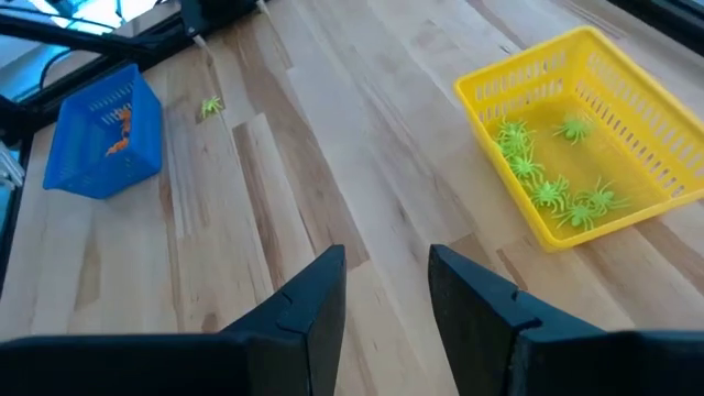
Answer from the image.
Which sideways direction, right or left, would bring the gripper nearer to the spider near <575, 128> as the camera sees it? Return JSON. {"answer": "right"}
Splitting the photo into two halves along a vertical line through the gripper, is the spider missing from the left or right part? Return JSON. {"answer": "left"}
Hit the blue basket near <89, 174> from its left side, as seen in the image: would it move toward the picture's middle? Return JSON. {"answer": "yes"}
